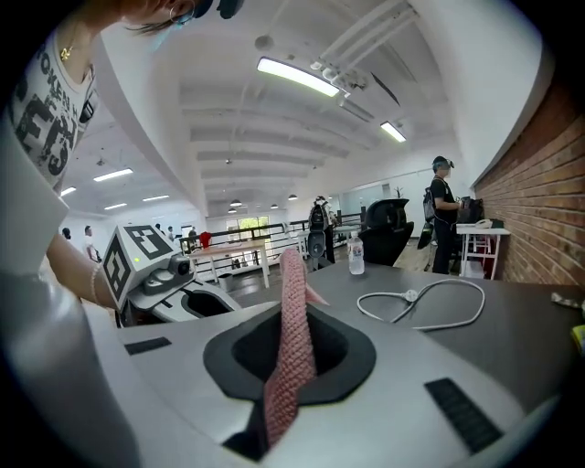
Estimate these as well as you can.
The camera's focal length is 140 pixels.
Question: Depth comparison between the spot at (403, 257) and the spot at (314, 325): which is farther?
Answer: spot at (403, 257)

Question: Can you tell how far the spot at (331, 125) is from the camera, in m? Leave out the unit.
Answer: 3.0

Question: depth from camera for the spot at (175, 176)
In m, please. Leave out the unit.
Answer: 2.0

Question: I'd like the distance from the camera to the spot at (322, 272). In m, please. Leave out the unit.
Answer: 0.7

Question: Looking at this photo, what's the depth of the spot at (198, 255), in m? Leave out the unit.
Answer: 1.8

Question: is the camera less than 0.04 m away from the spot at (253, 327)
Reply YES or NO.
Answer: NO

